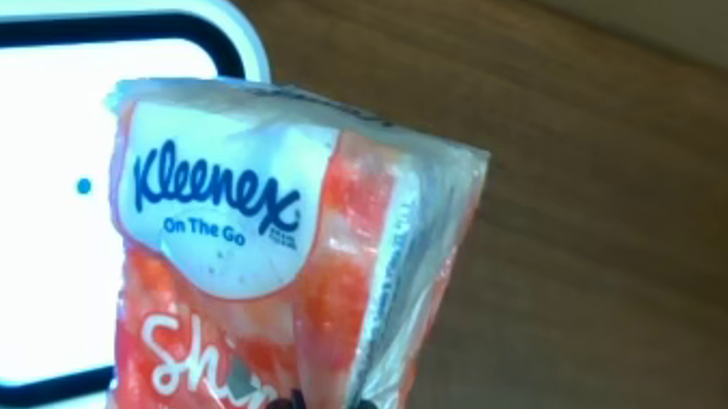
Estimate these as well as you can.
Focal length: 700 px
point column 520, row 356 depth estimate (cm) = 28.0
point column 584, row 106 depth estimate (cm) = 31.8
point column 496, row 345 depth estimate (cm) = 27.6
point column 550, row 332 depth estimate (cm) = 28.7
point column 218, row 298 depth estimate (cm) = 10.0
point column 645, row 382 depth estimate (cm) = 30.1
